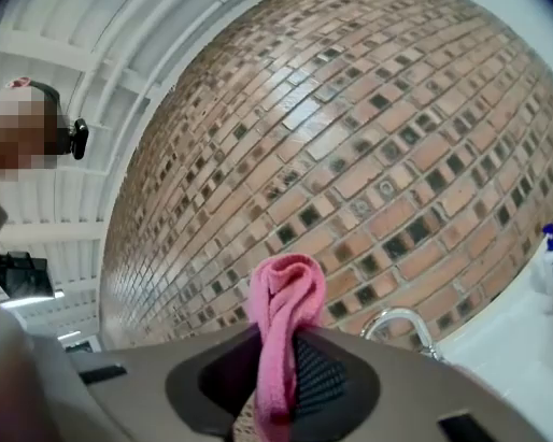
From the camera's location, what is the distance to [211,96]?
61.4 centimetres

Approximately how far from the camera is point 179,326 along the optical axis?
0.66 meters

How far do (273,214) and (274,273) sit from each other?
0.36 metres

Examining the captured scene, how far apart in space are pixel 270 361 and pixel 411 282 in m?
0.40

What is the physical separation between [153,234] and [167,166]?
1.229 feet

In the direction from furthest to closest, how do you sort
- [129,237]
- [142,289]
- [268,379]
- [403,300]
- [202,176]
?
[129,237] → [142,289] → [202,176] → [403,300] → [268,379]

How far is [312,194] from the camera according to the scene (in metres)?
0.41

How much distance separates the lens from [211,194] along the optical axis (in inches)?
22.29

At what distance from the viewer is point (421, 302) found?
0.935 ft

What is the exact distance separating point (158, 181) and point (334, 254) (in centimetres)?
90.3

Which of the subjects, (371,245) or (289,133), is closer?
(371,245)

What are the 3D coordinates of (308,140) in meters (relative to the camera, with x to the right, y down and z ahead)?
(0.087, -0.224, 0.425)

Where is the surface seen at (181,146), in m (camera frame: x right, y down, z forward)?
(-0.443, -0.357, 0.673)

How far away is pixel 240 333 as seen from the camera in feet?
0.25

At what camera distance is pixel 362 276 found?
35.2 cm

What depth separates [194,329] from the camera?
1.980 ft

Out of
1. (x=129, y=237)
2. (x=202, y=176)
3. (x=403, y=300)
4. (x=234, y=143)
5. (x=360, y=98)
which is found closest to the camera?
(x=403, y=300)

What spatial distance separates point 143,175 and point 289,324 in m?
1.20

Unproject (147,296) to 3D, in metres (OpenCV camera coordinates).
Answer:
(-0.833, 0.467, 0.810)

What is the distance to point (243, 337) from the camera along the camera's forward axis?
74 millimetres

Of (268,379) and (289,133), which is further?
(289,133)

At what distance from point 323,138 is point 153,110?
1.26 meters

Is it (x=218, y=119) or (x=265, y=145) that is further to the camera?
(x=218, y=119)
